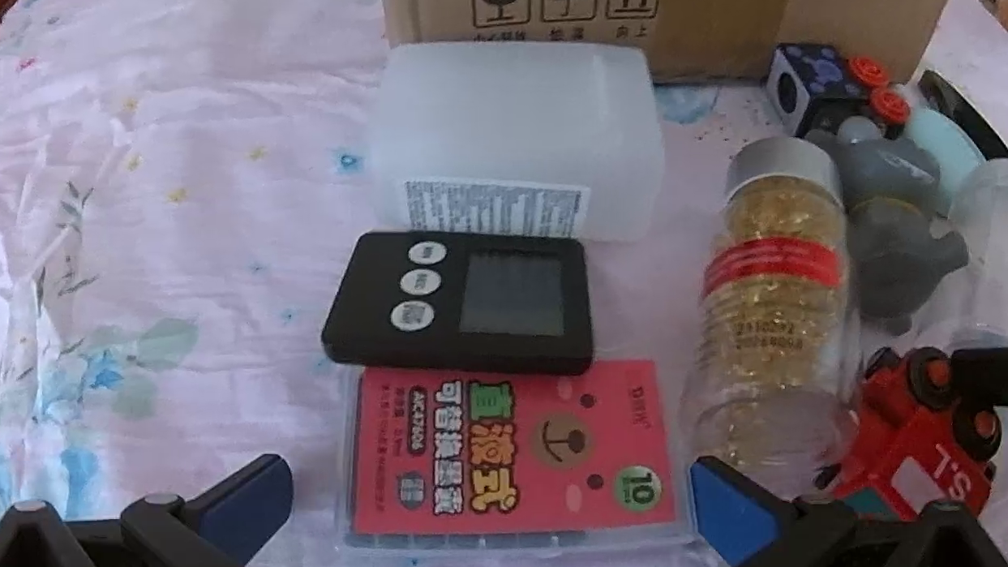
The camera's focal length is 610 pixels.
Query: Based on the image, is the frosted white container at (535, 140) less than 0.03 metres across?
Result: no
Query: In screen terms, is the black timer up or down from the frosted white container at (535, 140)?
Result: down
